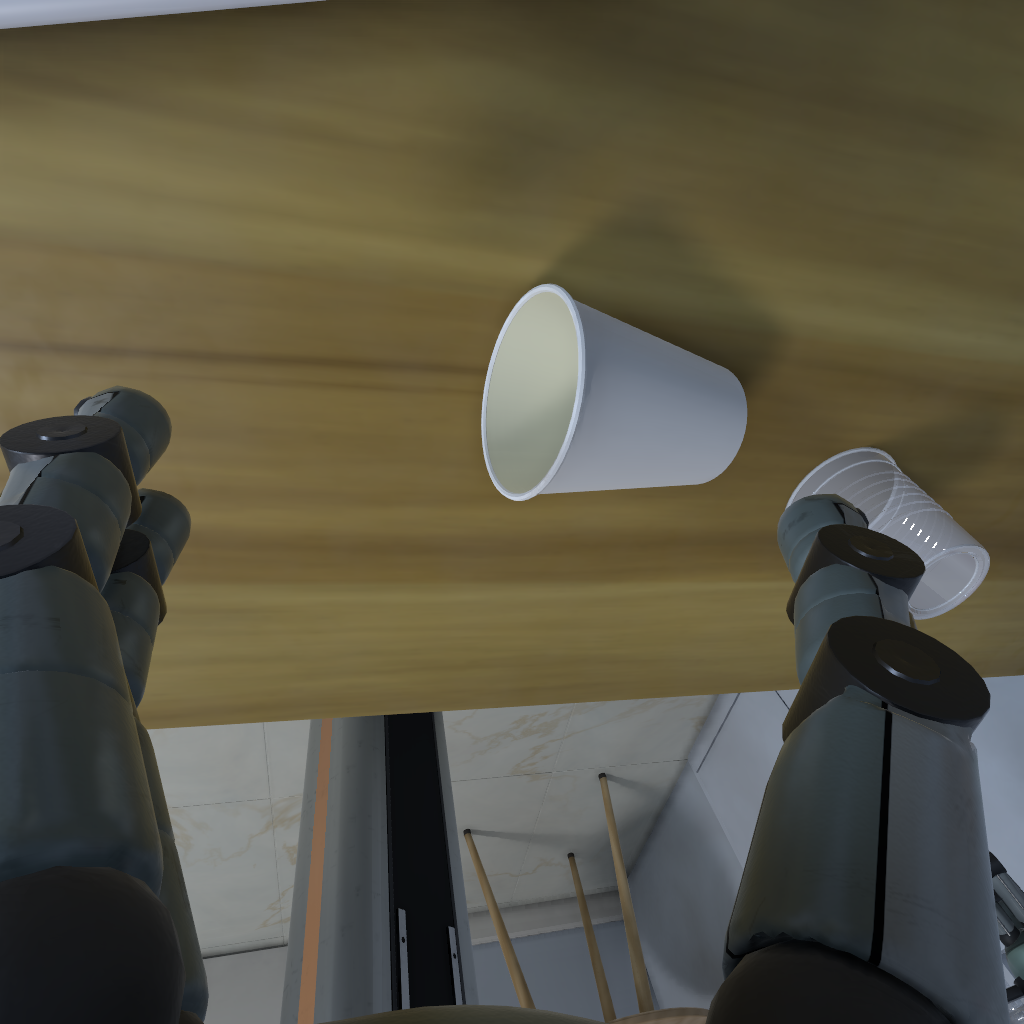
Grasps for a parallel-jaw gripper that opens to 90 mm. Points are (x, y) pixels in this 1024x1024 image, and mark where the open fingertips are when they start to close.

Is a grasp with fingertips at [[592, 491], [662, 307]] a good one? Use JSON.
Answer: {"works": true}

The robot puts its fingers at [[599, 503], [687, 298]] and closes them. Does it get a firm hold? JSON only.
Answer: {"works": true}

